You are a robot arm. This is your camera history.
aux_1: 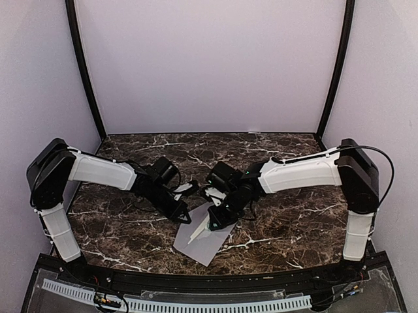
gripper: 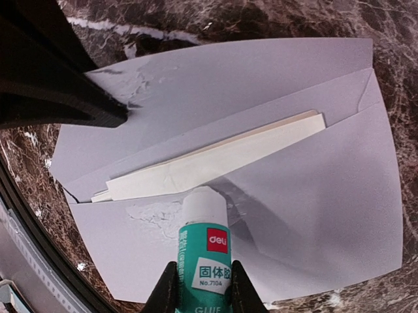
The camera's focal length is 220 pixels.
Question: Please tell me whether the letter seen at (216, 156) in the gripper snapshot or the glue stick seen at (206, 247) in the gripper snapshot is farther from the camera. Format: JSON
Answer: {"estimate": "letter"}

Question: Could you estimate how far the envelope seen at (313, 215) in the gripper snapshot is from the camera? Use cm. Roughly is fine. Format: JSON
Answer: {"estimate_cm": 10}

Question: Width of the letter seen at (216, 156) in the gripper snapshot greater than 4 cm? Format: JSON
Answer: {"estimate": false}

